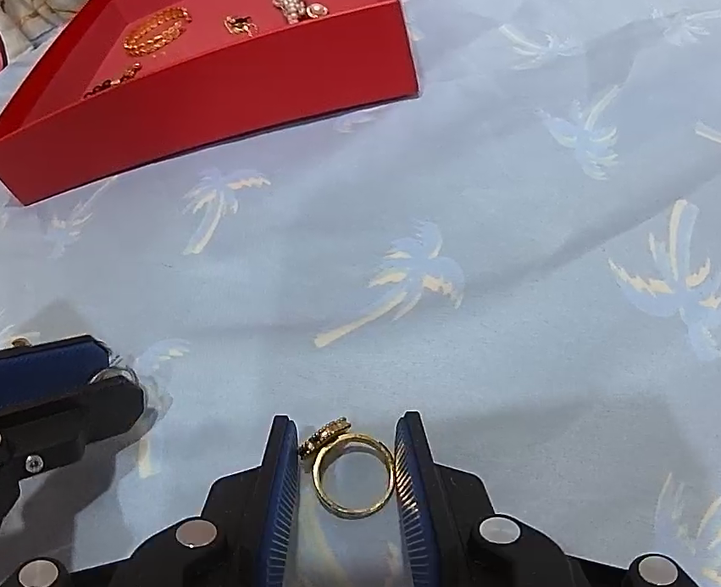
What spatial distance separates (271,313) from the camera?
17.1 cm

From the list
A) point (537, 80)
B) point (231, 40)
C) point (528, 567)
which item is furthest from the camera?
point (231, 40)

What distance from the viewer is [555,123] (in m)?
0.202

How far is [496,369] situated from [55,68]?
35.9 cm

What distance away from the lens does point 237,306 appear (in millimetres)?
177

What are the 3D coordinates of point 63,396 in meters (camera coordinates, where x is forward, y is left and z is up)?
(0.121, 0.078, -0.027)

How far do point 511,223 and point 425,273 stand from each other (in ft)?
0.119

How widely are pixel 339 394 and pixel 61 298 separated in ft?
0.459

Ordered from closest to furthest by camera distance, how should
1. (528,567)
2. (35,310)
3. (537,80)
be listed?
1. (528,567)
2. (35,310)
3. (537,80)

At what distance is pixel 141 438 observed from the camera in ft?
0.488

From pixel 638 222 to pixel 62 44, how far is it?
1.283ft

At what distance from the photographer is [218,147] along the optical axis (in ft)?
0.820

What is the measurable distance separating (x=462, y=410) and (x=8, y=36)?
27.28 inches

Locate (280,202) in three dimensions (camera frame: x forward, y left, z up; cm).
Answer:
(20.9, 3.3, 3.7)

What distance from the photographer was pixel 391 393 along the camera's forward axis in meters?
0.142

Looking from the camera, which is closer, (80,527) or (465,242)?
(80,527)

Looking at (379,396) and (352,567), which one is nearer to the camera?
(352,567)

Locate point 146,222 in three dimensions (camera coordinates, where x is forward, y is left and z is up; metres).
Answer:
(0.222, 0.096, 0.032)

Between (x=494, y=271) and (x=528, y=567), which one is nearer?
(x=528, y=567)

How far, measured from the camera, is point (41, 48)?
1.563 ft

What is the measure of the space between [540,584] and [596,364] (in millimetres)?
82

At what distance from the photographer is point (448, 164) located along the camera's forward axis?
0.661ft

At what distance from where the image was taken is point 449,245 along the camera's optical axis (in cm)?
17.4
